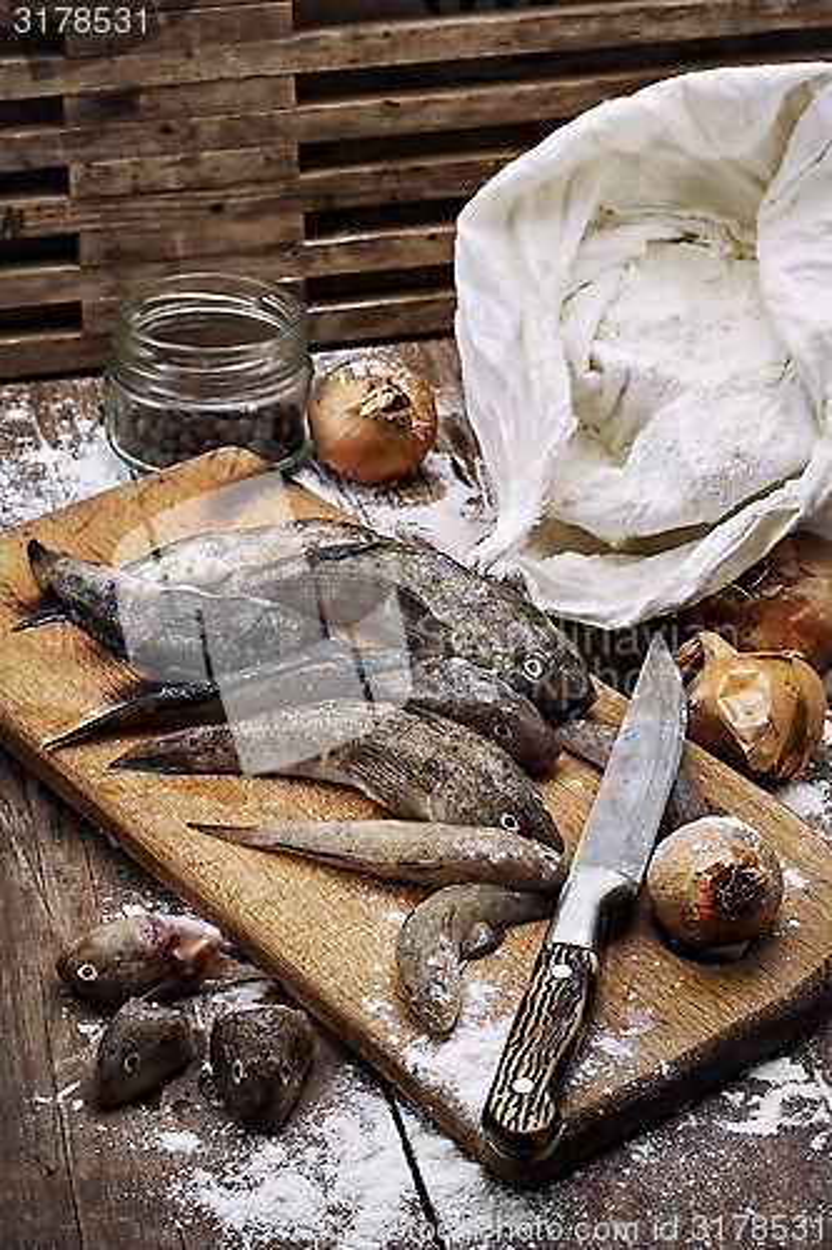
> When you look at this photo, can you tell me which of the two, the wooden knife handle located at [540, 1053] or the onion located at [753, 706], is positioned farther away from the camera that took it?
Probably the onion.
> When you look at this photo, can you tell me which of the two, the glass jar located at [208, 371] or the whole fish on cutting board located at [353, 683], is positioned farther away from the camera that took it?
Probably the glass jar.
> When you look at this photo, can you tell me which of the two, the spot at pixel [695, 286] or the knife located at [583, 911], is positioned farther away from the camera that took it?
Probably the spot at pixel [695, 286].
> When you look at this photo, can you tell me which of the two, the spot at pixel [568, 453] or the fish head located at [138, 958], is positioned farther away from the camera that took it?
Probably the spot at pixel [568, 453].
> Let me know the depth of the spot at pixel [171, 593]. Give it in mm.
Depth: 1428 millimeters.
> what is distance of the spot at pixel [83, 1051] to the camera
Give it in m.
1.246 meters, roughly.
